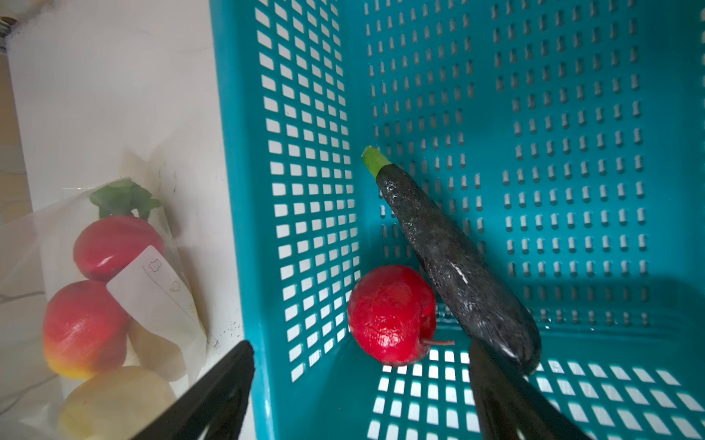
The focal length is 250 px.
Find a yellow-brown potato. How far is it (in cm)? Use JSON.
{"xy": [150, 343], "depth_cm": 21.6}
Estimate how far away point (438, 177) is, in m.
0.188
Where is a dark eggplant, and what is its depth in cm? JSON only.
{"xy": [493, 316], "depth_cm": 14.8}
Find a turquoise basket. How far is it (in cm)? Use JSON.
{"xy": [532, 104], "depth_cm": 16.6}
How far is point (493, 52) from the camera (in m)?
0.172
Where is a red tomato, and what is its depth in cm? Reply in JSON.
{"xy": [116, 237], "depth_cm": 22.4}
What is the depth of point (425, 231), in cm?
16.8
